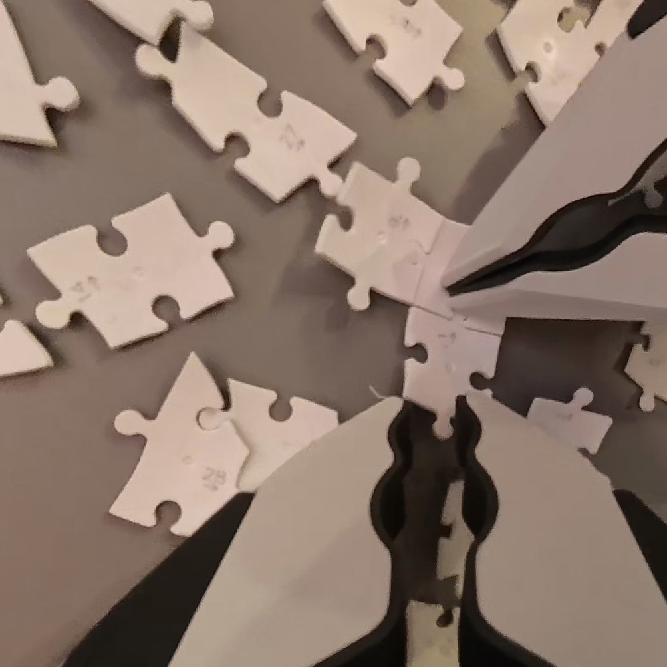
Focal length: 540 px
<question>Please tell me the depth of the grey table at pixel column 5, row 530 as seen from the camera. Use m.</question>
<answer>about 0.123 m</answer>
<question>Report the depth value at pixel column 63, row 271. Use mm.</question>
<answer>about 128 mm</answer>
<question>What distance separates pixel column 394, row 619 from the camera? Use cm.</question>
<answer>about 6.5 cm</answer>
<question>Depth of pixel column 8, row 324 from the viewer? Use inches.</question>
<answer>about 4.9 in</answer>
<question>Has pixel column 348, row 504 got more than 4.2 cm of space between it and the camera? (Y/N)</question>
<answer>Y</answer>
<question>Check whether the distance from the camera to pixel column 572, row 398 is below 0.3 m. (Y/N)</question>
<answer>Y</answer>
